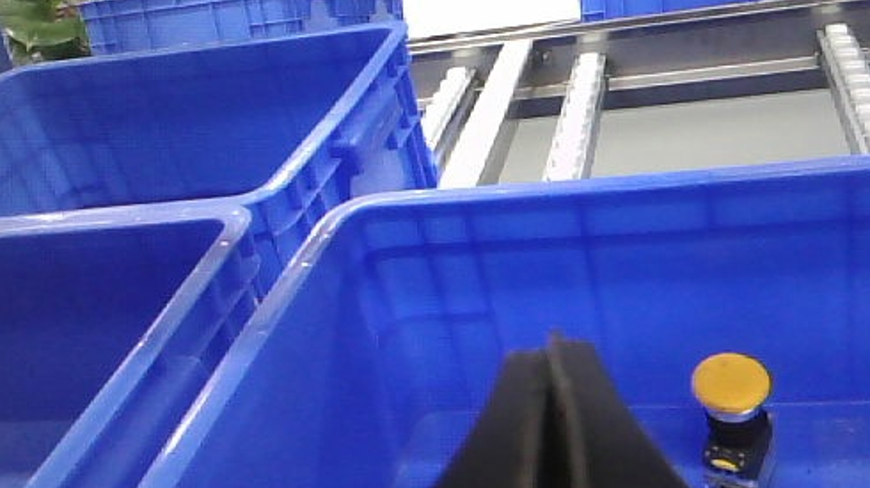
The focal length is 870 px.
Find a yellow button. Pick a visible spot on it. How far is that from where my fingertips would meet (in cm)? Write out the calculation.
Where the fingertips would meet: pixel (554, 413), depth ≈ 11.7 cm
Yellow button: pixel (728, 380), depth ≈ 44.3 cm
Forward = object depth − fingertip depth = 44.3 − 11.7 = 32.6 cm
Right of the fingertips ≈ 9.6 cm
Down from the fingertips ≈ 7.3 cm
Distance = √(forward² + right² + down²) = √(32.6² + 9.6² + 7.3²) = 34.8 cm
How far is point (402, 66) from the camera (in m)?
0.763
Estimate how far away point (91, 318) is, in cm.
57.1
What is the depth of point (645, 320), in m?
0.506
